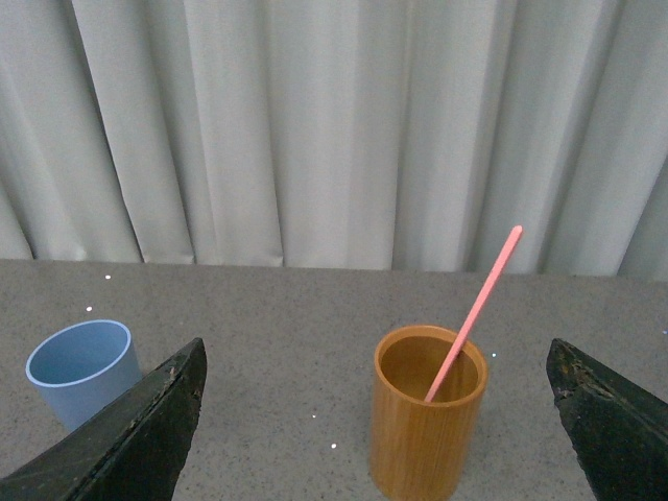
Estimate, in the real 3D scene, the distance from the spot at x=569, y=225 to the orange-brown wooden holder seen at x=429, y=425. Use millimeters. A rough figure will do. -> 497
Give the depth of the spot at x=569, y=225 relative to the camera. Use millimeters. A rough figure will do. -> 644
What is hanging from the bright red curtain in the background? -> The curtain in the background is light grey rather than red, and nothing is hanging from it.
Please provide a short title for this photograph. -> Two Cups Before a Curtain
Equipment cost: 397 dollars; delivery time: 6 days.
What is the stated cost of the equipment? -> 397 dollars
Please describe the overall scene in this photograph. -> Two cup-like containers, one blue and one orange-brown, stand on a grey speckled surface, and a pink stick leans out of the orange-brown one. Dark gripper fingers extend into view from the left and right edges. A pale grey curtain hangs in folds behind the surface.
